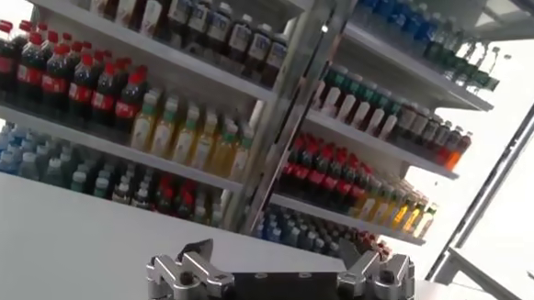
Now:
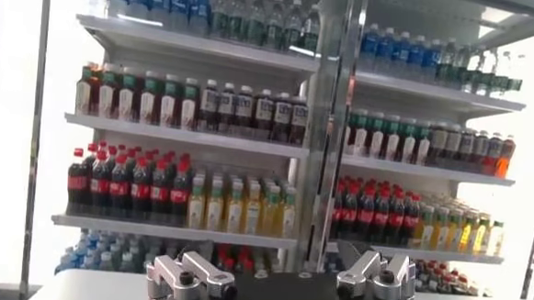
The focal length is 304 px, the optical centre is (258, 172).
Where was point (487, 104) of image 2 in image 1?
[461, 96]
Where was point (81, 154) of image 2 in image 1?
[8, 29]
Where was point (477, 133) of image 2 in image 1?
[442, 122]
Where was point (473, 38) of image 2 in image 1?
[471, 24]
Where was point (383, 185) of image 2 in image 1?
[341, 151]
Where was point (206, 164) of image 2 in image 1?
[164, 83]
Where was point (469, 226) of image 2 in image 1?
[406, 207]
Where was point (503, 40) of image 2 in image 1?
[497, 36]
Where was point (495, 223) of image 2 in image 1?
[429, 209]
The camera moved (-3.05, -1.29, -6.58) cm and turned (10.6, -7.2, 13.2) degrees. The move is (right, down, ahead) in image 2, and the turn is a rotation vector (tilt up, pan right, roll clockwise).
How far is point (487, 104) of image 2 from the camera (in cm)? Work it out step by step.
In image 1: (461, 96)
Lens distortion: small
Corrected for the turn = (461, 96) rotated by (-10.6, 7.2, -13.2) degrees = (492, 99)
Disparity in x = 492 - 487 = 5 px, too small to triangulate
Estimated depth: about 133.0 cm
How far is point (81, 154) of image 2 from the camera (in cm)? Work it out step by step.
In image 1: (8, 29)
Lens distortion: small
Corrected for the turn = (8, 29) rotated by (-10.6, 7.2, -13.2) degrees = (60, 149)
Disparity in x = 60 - 81 = -21 px
Pixels from centre = 60 - 258 = -198 px
Depth = (focal length * move right - pixels from centre * move ahead) / disparity = (304 * (-3.05) - (-198) * (-6.58)) / (-21) = (-927.2 - 1302.84) / (-21) = -2230.04 / (-21) = 106.2 cm
